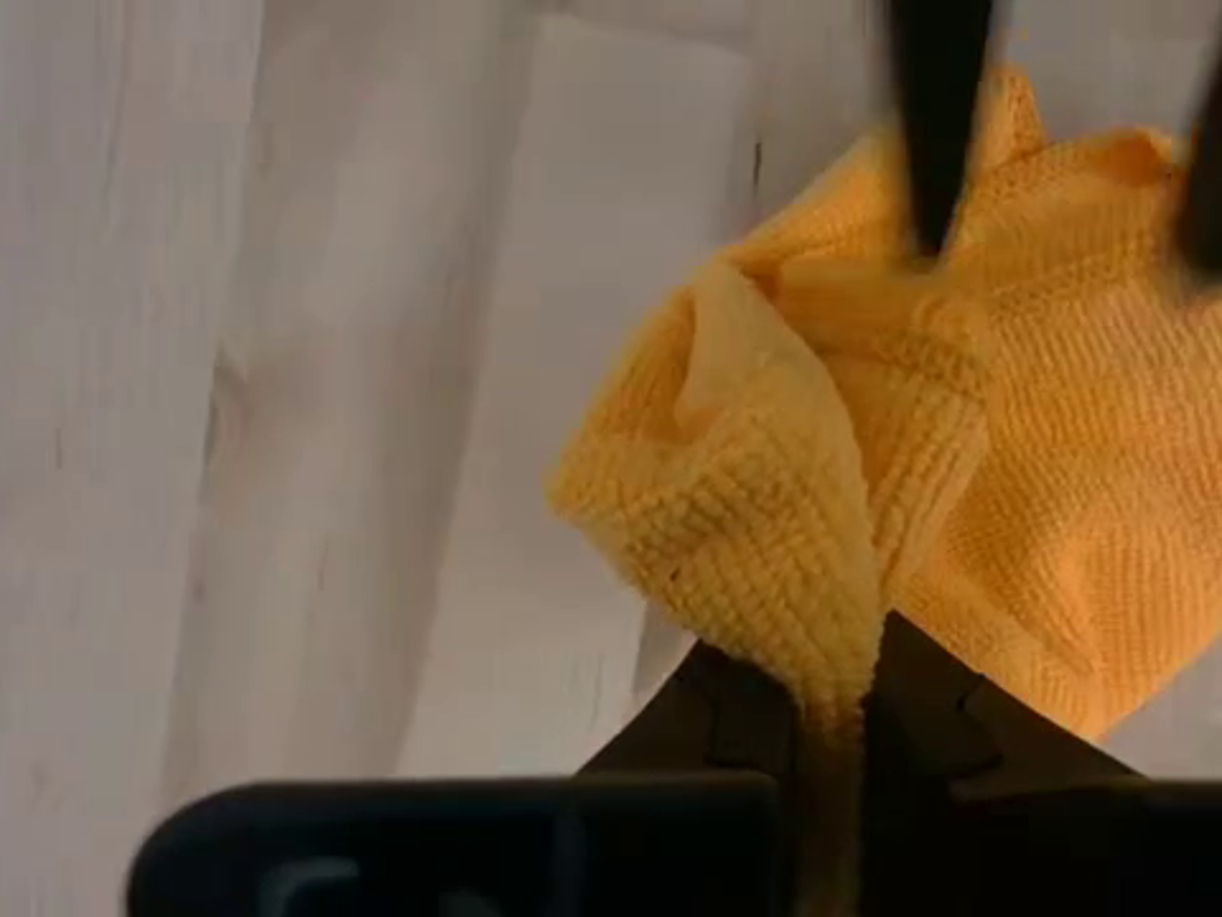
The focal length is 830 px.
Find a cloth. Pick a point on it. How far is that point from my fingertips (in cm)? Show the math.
Where the fingertips would meet: at (816, 604), depth: about 10.9 cm
Cloth: at (1024, 444), depth: about 13.4 cm
Ahead = object depth - fingertip depth = 13.4 - 10.9 = 2.5 cm
Right of the fingertips: about 3.6 cm
Down from the fingertips: about -2.2 cm
Total distance = sqrt(ahead^2 + right^2 + down^2) = sqrt(2.5^2 + 3.6^2 + (-2.2)^2) = 4.9 cm
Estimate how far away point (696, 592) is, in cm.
8.2
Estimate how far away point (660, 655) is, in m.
0.171
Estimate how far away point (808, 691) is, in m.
0.078
